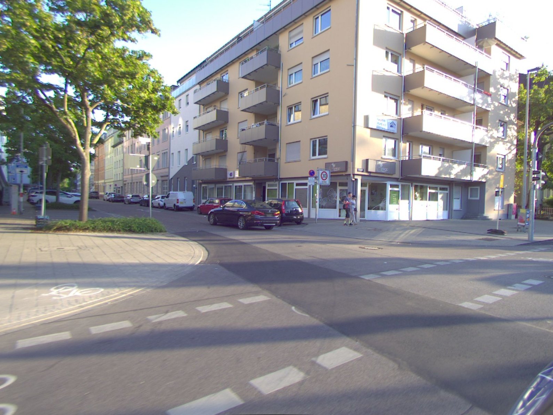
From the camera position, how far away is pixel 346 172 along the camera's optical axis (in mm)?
21402

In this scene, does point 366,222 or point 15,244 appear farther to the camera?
point 366,222

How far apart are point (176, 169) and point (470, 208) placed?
115 ft

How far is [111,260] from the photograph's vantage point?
8221 mm

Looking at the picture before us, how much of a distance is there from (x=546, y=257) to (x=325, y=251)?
617cm

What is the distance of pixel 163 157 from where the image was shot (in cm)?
5090

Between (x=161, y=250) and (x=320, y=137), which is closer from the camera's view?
(x=161, y=250)

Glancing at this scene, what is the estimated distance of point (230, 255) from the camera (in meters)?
9.66

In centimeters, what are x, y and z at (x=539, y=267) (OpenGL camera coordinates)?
(616, -134, -811)

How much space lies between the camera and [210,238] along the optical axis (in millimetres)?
13025

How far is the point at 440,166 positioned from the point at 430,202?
11.8ft

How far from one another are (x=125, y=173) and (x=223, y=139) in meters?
46.0

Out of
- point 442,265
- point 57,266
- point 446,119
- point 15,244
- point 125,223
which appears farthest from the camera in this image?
point 446,119

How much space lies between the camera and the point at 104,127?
15695mm

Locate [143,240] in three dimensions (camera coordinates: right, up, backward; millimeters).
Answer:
(-4493, -1074, -11569)

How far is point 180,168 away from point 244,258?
38.0m

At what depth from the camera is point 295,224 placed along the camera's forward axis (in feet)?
63.7

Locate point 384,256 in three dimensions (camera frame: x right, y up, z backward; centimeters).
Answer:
(286, -126, -913)

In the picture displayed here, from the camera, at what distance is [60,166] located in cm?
2918

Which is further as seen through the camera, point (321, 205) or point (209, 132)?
point (209, 132)

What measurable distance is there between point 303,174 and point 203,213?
29.7 feet

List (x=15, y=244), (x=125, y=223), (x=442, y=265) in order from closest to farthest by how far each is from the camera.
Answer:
(x=442, y=265) < (x=15, y=244) < (x=125, y=223)

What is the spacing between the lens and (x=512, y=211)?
30.1 m
